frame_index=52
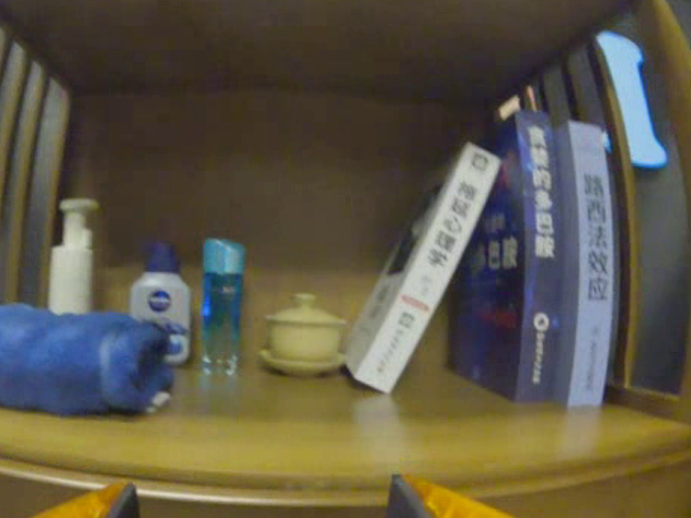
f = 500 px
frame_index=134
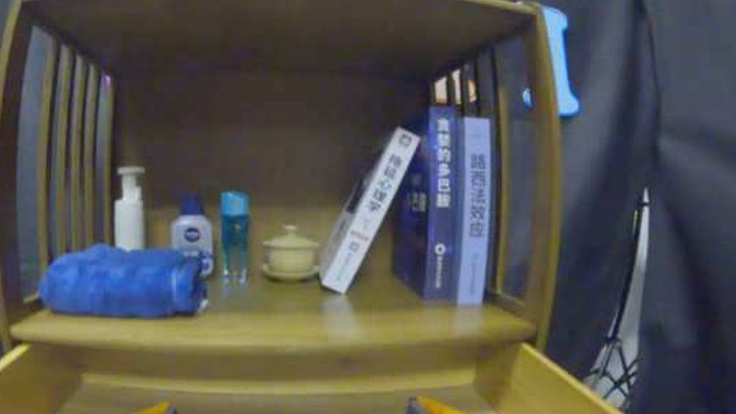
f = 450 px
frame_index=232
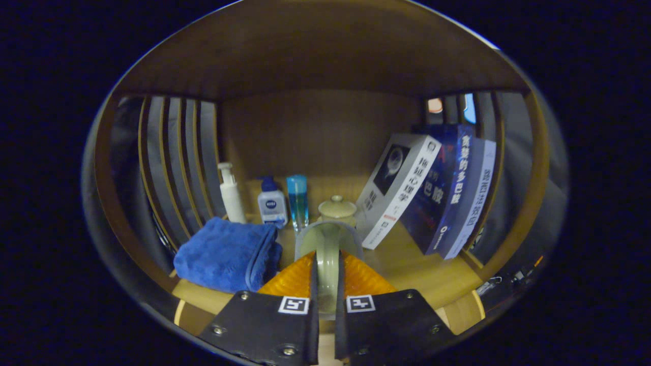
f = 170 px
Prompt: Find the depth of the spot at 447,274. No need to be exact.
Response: 19 cm

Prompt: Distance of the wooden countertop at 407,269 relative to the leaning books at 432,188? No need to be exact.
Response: 17 cm

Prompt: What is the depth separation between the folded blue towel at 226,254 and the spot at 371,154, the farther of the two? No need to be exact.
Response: 20 cm

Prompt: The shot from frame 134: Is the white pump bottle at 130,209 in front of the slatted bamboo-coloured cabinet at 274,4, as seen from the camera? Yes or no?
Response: no

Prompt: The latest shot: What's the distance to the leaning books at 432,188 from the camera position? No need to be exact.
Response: 25 cm

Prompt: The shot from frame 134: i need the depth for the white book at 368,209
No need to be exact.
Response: 56 cm

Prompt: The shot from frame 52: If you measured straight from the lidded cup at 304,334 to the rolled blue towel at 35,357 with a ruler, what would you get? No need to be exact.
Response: 25 cm

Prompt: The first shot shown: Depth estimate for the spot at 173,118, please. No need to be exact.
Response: 55 cm

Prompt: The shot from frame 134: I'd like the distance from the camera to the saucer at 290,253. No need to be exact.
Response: 60 cm

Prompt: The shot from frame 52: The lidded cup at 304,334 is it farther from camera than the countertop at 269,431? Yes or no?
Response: yes

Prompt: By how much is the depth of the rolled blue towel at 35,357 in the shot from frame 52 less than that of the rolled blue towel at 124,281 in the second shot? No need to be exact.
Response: 15 cm

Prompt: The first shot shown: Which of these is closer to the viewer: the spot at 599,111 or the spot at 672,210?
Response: the spot at 599,111

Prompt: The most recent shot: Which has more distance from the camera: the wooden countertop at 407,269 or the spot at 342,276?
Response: the wooden countertop at 407,269

